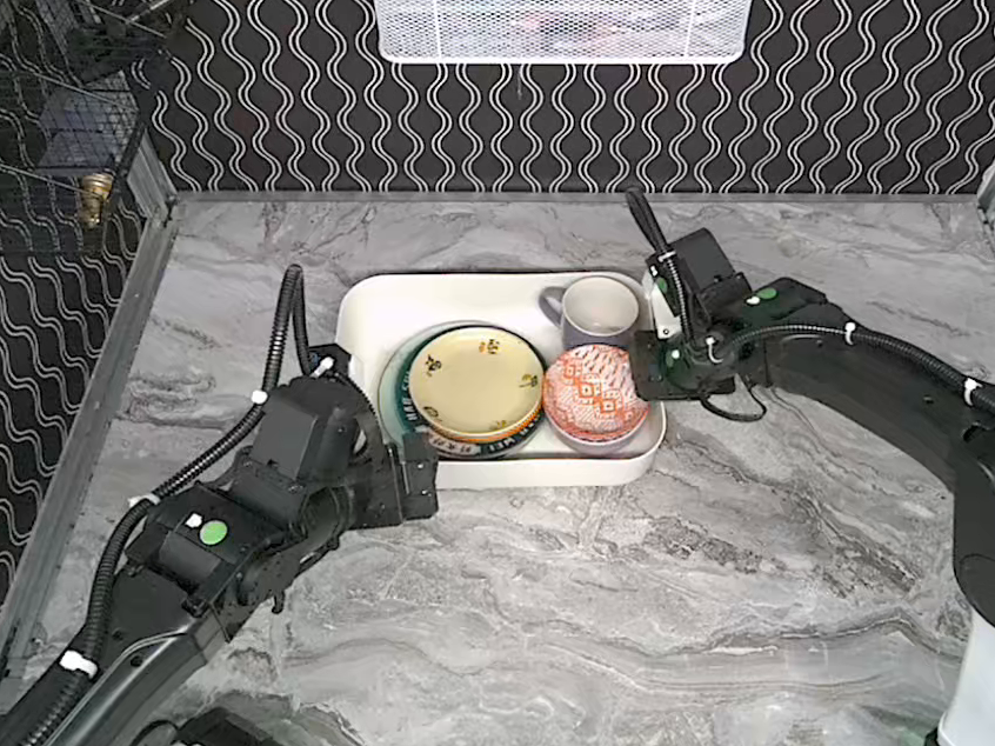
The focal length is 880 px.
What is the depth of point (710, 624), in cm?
86.7
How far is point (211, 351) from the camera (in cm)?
107.1
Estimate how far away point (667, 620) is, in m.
0.871
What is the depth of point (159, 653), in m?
0.477
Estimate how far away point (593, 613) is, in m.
0.871
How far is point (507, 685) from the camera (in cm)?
83.1
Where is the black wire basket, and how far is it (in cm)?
(27, 144), 95.6 cm
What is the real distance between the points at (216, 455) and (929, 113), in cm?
100.3
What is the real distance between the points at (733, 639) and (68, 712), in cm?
60.8
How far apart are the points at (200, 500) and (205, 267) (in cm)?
67.6
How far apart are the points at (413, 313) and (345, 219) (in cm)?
20.7
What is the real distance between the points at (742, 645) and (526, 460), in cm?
28.4
